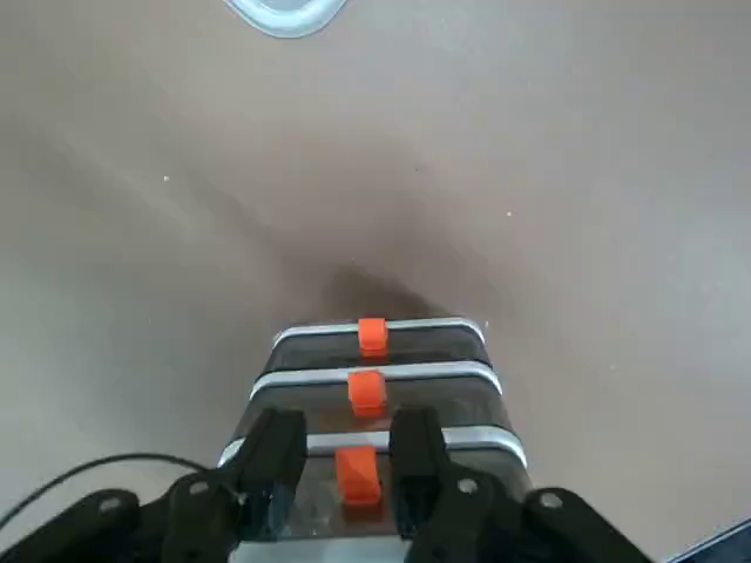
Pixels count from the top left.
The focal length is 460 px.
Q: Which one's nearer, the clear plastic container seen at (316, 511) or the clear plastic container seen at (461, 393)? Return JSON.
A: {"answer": "clear plastic container seen at (316, 511)"}
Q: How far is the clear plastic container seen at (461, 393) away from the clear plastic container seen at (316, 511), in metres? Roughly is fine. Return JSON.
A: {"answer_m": 0.09}
